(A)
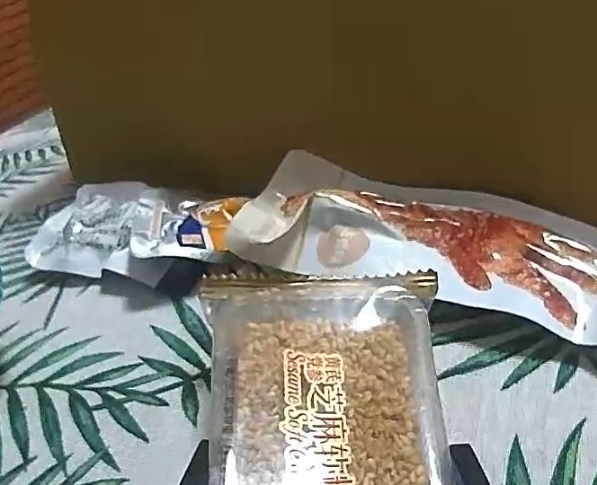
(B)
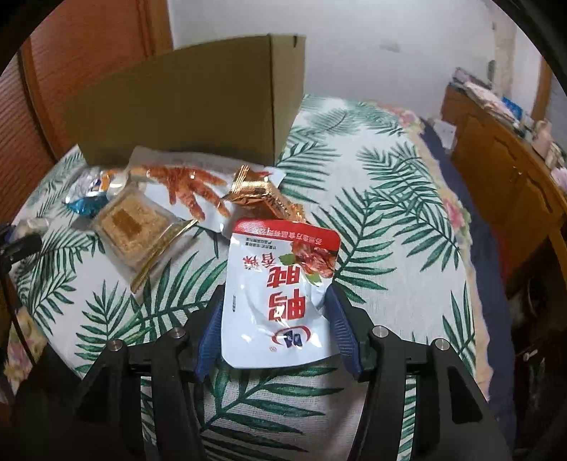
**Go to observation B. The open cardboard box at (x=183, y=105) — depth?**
Judging by eye, the open cardboard box at (x=183, y=105) is 15.5 cm from the camera.

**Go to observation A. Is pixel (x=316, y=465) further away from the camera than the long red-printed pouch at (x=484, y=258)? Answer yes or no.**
No.

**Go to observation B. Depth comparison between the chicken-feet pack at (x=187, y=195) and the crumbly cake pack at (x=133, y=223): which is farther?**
Between the chicken-feet pack at (x=187, y=195) and the crumbly cake pack at (x=133, y=223), the one lying at greater depth is the chicken-feet pack.

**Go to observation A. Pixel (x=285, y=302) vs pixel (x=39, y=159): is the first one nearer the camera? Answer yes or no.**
Yes.

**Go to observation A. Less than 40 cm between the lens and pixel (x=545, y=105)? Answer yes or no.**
Yes.

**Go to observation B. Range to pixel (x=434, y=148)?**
Along the camera's viewing axis, pixel (x=434, y=148) is 79.9 cm out.

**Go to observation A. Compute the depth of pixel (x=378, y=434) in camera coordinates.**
Measured from the camera, pixel (x=378, y=434) is 10.4 cm away.

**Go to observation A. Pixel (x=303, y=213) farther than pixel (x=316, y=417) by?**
Taking pixel (x=316, y=417) as the reference, pixel (x=303, y=213) is farther away by 8.7 cm.

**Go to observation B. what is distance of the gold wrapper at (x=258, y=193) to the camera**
The estimated depth of the gold wrapper at (x=258, y=193) from the camera is 13.7 cm.

